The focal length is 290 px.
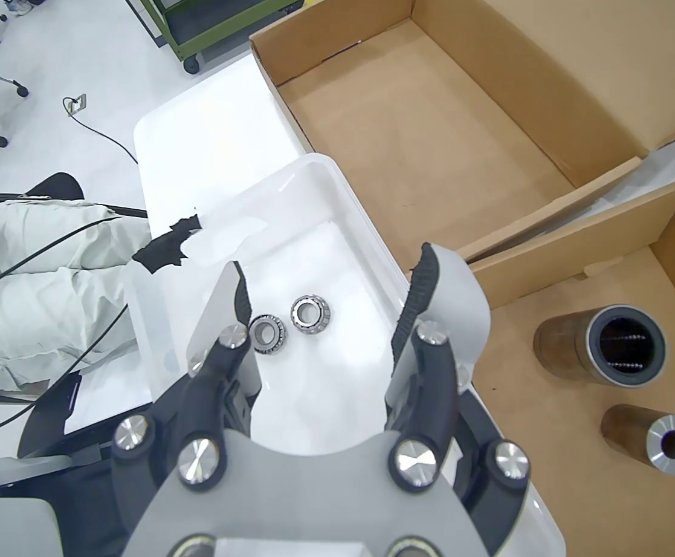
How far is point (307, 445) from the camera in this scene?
26.1cm

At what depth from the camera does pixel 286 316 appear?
290 millimetres

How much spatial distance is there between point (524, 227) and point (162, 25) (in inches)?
56.50

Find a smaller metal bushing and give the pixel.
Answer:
[656, 436]

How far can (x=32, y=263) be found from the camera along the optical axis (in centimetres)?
49.3

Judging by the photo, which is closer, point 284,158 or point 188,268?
point 188,268

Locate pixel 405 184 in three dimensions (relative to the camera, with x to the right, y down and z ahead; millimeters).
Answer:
(68, -95, 286)

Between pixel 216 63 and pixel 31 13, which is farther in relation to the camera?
pixel 31 13

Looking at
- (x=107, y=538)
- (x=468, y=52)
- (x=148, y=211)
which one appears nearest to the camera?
(x=468, y=52)

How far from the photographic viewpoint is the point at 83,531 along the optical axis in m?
0.465

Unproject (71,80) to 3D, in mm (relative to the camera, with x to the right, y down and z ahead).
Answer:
(-1420, -1054, 1308)

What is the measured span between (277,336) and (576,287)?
10.37 inches

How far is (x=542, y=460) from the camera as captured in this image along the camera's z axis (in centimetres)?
22.4

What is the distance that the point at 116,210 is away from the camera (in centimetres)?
79.4

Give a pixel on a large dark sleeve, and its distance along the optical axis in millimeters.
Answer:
[608,349], 190 millimeters

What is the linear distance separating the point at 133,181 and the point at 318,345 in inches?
47.98

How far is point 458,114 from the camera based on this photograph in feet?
0.961

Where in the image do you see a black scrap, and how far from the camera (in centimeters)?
[167, 247], 22.5 centimeters

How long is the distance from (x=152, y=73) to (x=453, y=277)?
1.726 metres

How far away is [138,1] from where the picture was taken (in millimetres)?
1035
